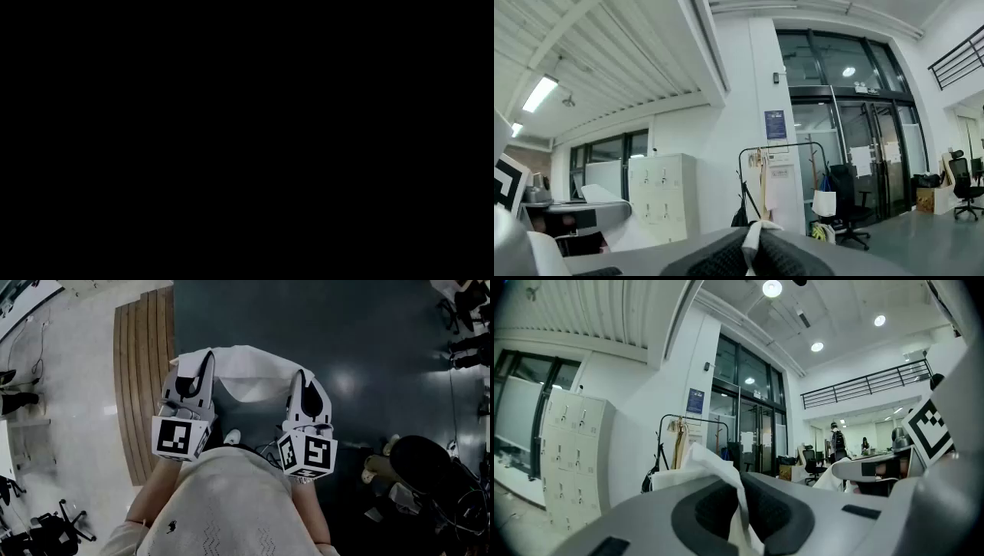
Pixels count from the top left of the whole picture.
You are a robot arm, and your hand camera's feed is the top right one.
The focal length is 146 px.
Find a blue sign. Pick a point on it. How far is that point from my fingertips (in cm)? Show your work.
Where the fingertips would meet: at (743, 224), depth ≈ 10.7 cm
Blue sign: at (775, 124), depth ≈ 220.3 cm
Ahead = object depth - fingertip depth = 220.3 - 10.7 = 209.6 cm
Right of the fingertips ≈ 35.4 cm
Down from the fingertips ≈ -53.6 cm
Distance = sqrt(ahead^2 + right^2 + down^2) = sqrt(209.6^2 + 35.4^2 + (-53.6)^2) = 219.2 cm
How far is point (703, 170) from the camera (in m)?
2.163
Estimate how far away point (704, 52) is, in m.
1.276
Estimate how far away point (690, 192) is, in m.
1.888
